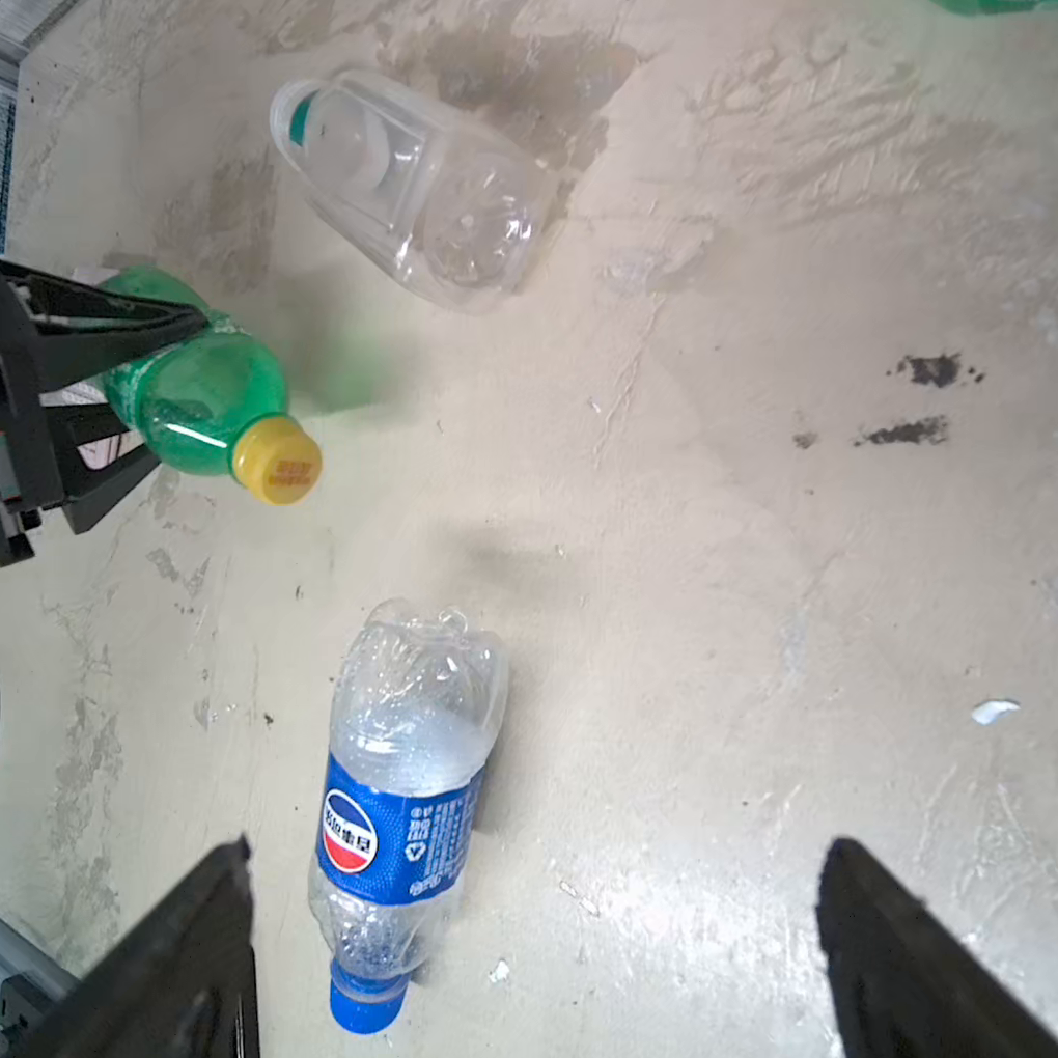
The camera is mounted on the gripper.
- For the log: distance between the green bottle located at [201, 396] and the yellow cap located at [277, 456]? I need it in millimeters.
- roughly 39 mm
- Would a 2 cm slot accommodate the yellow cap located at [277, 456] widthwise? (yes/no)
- No
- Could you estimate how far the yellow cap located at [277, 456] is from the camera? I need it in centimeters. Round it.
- Looks like 26 cm.
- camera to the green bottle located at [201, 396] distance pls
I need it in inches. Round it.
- It's roughly 10 in from the lens.
